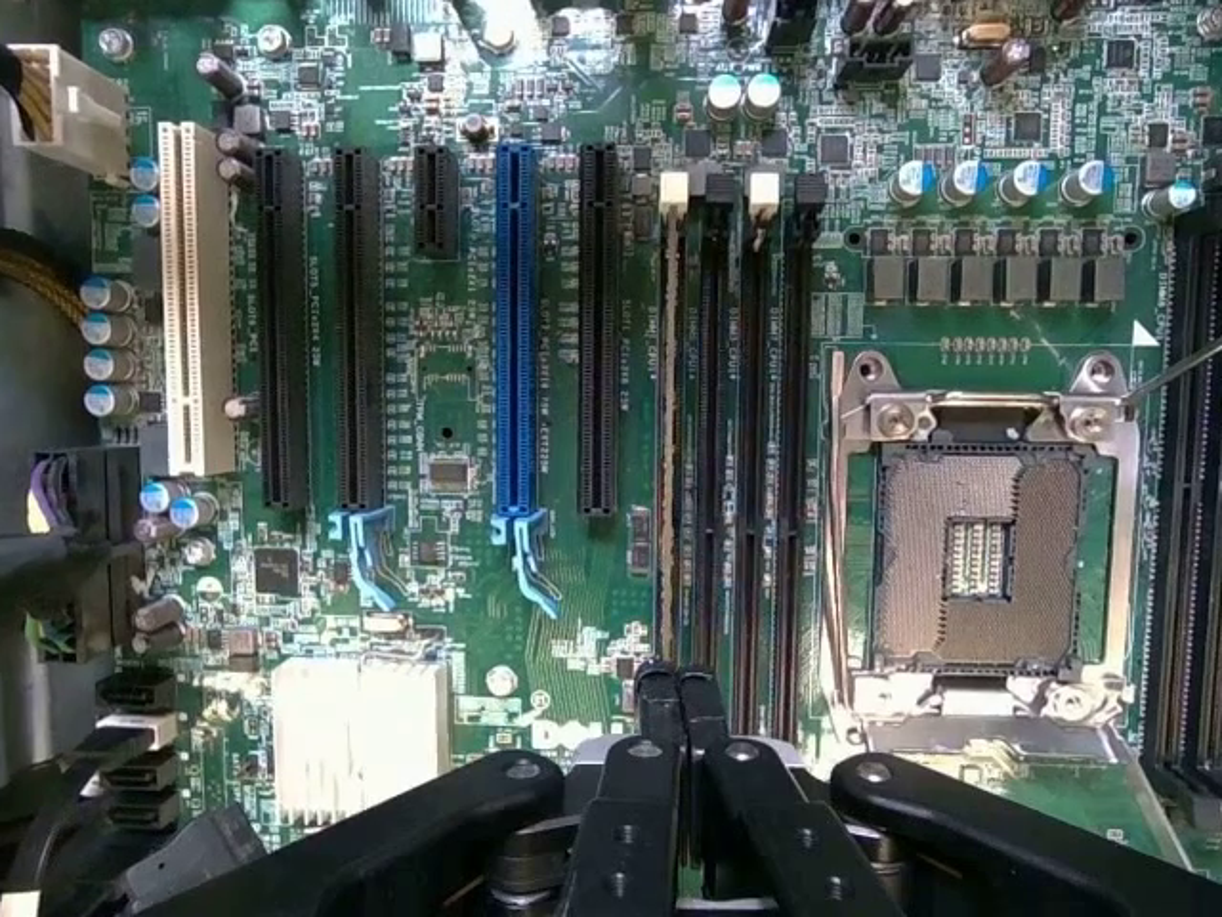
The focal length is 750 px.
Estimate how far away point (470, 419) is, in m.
0.195
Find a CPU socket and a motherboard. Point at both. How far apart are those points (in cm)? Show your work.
CPU socket: pixel (974, 554), depth ≈ 18.8 cm
Motherboard: pixel (457, 438), depth ≈ 19.6 cm
Offset in the image plane ≈ 13.5 cm
Depth offset = 19.6 − 18.8 = 0.8 cm
Straight-line distance = √(offset in the image plane² + depth offset²) = √(13.5² + 0.8²) = 13.5 cm
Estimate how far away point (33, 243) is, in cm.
18.2
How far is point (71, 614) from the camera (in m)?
0.175
